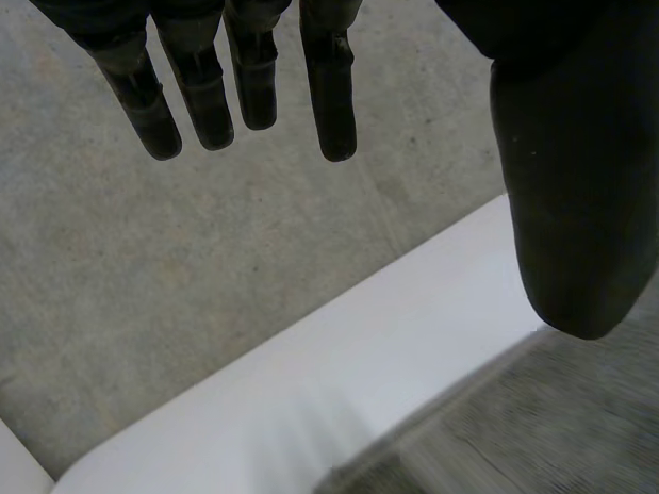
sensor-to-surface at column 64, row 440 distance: 54.3 centimeters
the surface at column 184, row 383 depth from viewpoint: 58.2 centimeters
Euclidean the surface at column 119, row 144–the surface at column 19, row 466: 40.3 centimeters
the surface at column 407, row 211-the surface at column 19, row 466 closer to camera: The surface at column 19, row 466
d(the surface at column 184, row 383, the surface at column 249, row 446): 22.8 centimeters
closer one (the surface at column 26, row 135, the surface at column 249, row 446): The surface at column 249, row 446
